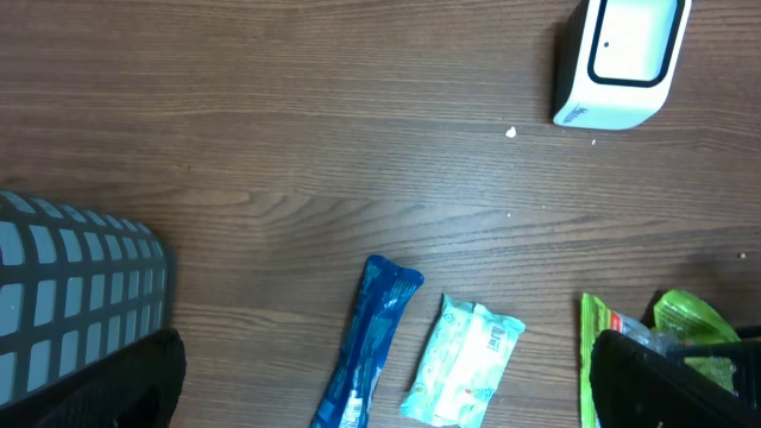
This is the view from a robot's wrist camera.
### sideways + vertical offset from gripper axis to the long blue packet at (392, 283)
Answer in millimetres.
right by 10 millimetres; down by 153 millimetres

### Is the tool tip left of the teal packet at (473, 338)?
yes

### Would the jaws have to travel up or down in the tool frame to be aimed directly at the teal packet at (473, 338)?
down

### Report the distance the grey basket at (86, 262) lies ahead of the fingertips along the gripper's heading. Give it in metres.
~0.142 metres

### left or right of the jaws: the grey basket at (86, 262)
left

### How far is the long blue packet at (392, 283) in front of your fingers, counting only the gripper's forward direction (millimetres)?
~238 millimetres

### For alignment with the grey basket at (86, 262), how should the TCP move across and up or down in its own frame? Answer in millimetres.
left by 196 millimetres; down by 67 millimetres

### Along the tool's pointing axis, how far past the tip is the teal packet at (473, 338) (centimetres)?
~21.2 centimetres

